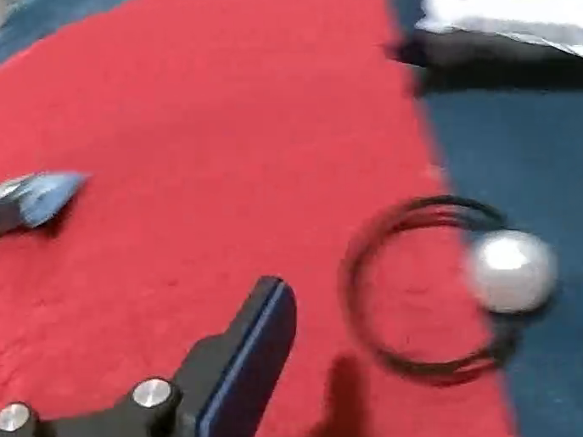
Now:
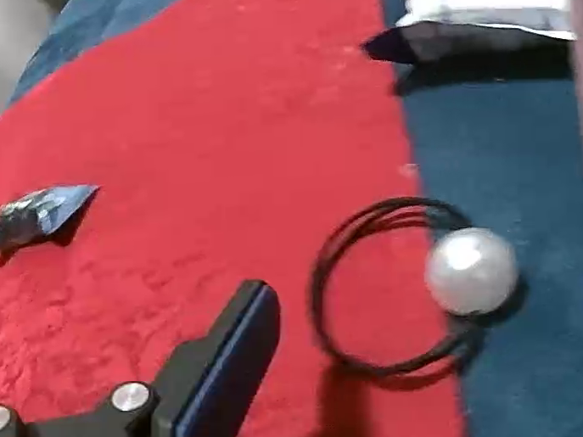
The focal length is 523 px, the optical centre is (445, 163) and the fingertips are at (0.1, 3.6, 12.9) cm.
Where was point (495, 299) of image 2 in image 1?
[538, 298]
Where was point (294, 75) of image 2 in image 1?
[300, 69]
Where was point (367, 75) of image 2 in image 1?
[379, 74]
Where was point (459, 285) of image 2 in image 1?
[504, 284]
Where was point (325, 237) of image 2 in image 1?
[352, 233]
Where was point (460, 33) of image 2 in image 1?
[487, 43]
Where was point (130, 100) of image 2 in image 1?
[115, 85]
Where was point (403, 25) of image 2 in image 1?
[429, 30]
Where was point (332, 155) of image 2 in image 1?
[351, 153]
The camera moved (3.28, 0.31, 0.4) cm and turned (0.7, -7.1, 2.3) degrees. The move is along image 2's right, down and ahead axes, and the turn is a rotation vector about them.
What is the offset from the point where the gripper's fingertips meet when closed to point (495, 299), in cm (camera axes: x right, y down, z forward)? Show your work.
In image 1: (538, 298)
Lens distortion: small
Without the rotation = (538, 298) rotated by (-0.7, 7.1, -2.3) degrees = (613, 304)
Shift in x = 613 - 495 = 118 px
Pixels from centre = 613 - 445 = 168 px
Depth = (focal length × move right - pixels from centre × move ahead) / shift = (523 × 3.28 - 168 × 0.4) / 118 = (1715.44 - 67.2) / 118 = 1648.24 / 118 = 14.0 cm
Right of the camera = (x - centre x) × depth / focal length = (495 - 445) × 14.0 / 523 = 1.3 cm
Down from the camera = (y - centre y) × depth / focal length = (299 - 163) × 14.0 / 523 = 3.6 cm
Offset = (right, down, depth) - fingertips = (1.3, 3.6, 14.0) - (0.1, 3.6, 12.9) = (1.2, 0.0, 1.1) cm
Between the fingers? maybe
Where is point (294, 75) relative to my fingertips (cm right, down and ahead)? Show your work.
In image 1: (300, 69)
Lens distortion: small
Without the rotation = (300, 69) rotated by (-0.7, 7.1, -2.3) degrees = (365, 82)
Shift in x = 365 - 294 = 71 px
Pixels from centre = 365 - 445 = -80 px
Depth = (focal length × move right - pixels from centre × move ahead) / shift = (523 × 3.28 - (-80) × 0.4) / 71 = (1715.44 - (-32)) / 71 = 1747.44 / 71 = 24.6 cm
Right of the camera ≈ -7.4 cm
Down from the camera ≈ -4.3 cm
Offset = (right, down, depth) - fingertips = (-7.4, -4.3, 24.6) - (0.1, 3.6, 12.9) = (-7.5, -7.9, 11.7) cm
Between the fingers? no
